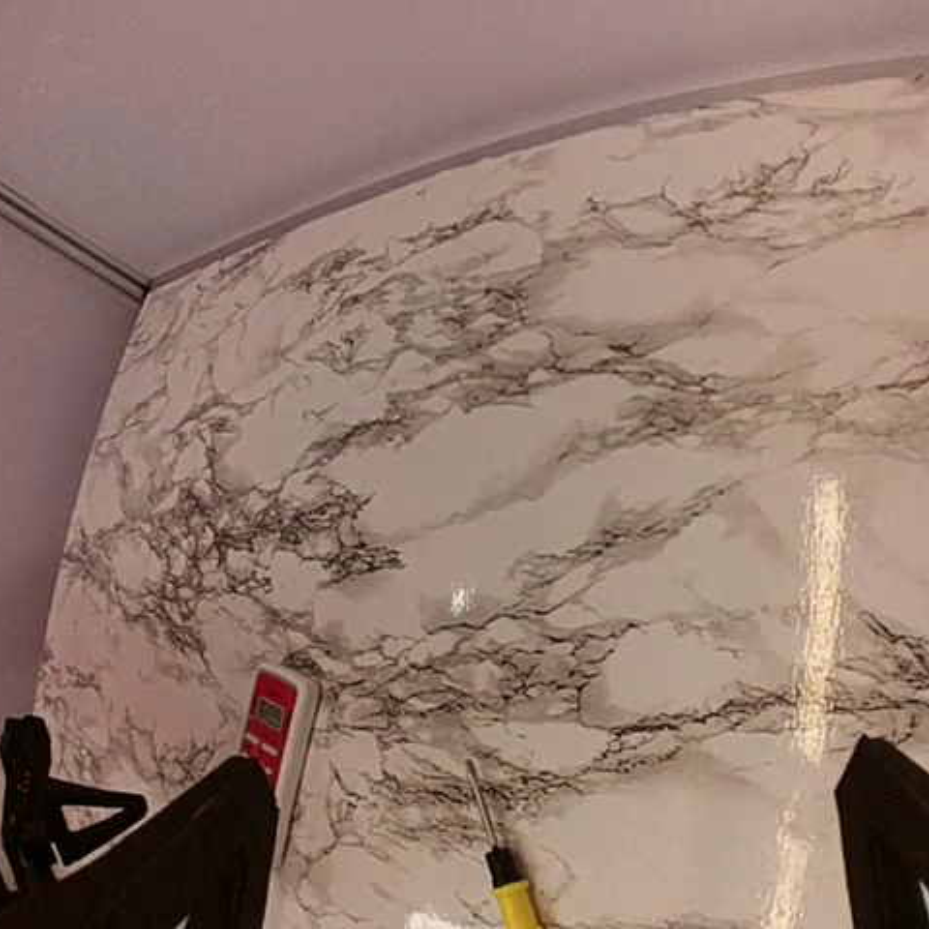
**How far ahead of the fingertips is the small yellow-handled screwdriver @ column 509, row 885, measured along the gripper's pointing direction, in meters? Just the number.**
0.094

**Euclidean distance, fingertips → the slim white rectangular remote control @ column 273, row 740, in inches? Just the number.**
13.7

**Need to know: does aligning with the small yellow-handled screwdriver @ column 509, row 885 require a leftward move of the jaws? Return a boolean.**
true

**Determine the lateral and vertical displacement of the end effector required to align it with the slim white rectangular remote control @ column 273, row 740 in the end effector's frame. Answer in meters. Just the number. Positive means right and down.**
(-0.170, 0.233)

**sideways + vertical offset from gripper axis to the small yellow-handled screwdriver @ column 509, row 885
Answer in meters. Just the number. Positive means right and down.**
(-0.018, 0.215)

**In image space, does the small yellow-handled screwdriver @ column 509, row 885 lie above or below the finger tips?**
below

